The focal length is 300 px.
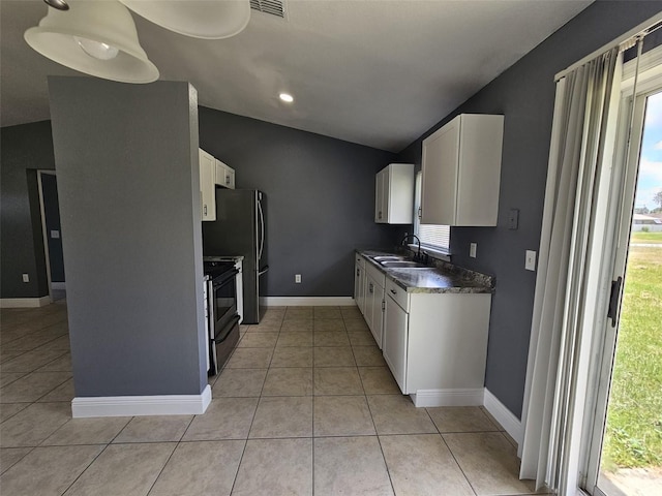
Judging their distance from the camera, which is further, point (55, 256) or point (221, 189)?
point (55, 256)

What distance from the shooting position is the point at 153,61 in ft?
9.78

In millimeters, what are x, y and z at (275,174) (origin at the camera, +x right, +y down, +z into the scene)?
(-835, -1116, 4453)

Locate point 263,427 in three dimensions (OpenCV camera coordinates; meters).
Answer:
(-0.44, 1.17, 1.93)

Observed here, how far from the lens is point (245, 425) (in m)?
1.95

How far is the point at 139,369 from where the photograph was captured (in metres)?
2.01

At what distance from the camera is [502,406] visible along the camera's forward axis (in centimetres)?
198

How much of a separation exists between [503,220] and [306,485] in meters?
1.98

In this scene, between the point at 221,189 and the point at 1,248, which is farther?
the point at 1,248

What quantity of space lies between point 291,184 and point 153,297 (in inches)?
114

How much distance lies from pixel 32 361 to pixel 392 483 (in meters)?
3.40

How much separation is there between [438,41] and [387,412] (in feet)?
8.06

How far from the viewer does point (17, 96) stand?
11.4 feet

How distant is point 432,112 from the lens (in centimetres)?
282

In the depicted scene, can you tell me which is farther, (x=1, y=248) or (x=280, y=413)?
(x=1, y=248)

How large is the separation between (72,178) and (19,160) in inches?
151

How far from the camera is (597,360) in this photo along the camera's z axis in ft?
4.56

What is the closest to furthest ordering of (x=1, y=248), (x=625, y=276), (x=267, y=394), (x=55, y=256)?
1. (x=625, y=276)
2. (x=267, y=394)
3. (x=1, y=248)
4. (x=55, y=256)

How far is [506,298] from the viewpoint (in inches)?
77.6

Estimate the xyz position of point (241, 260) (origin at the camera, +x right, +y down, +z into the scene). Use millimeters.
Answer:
(-1115, 161, 3678)

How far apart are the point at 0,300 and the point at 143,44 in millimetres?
4451

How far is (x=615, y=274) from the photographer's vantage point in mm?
1317

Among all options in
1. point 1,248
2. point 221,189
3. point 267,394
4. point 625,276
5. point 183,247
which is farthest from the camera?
point 1,248
